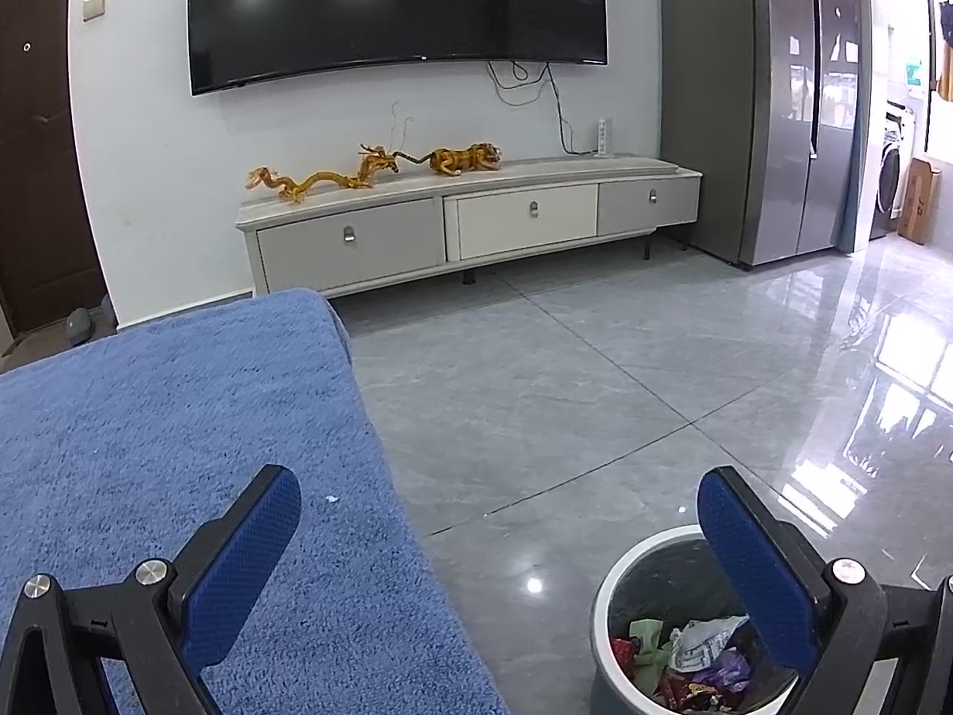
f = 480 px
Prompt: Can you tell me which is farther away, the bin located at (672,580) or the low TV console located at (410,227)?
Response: the low TV console

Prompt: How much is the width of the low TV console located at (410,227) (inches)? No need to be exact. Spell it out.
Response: twelve inches

